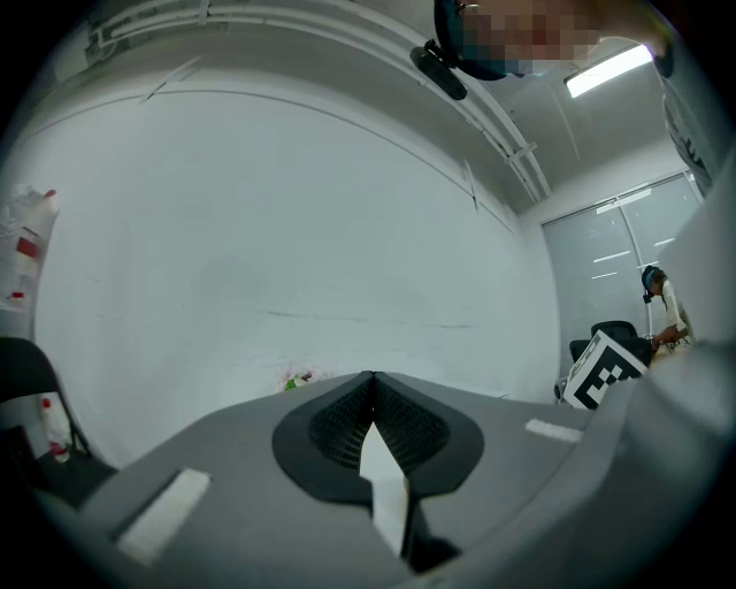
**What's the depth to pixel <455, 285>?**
88.0 centimeters

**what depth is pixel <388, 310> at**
65.9 centimeters

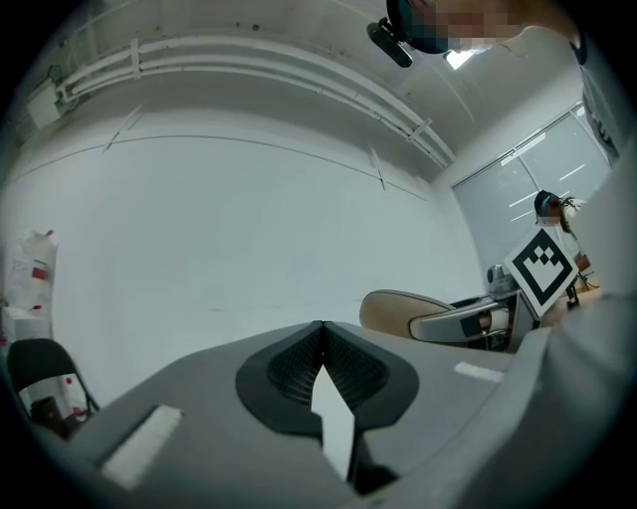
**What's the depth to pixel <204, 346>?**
46.9 centimeters

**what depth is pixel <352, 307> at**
80.0 centimeters

